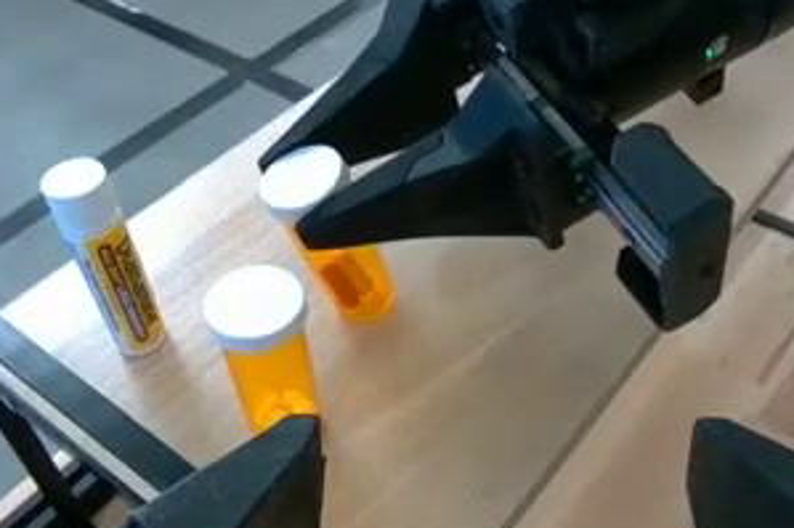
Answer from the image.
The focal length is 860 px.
Q: how far is the white cap at pixel <256, 301> from the labelled bottle at pixel <78, 192> in real life
No need to be exact. Tell me briefly.
A: My estimate is 66 mm.
Q: How far is the labelled bottle at pixel <78, 192> from me, looking through this camera? No need to be exact. Tell me briefly.
A: Estimated at 246 mm.
Q: Camera distance of the white cap at pixel <256, 301>? No need to be exact. Tell me briefly.
A: That's 228 mm.
Q: Tell me how wide the white cap at pixel <256, 301> is. No need to be exact. Tell me briefly.
A: I'd say 27 mm.
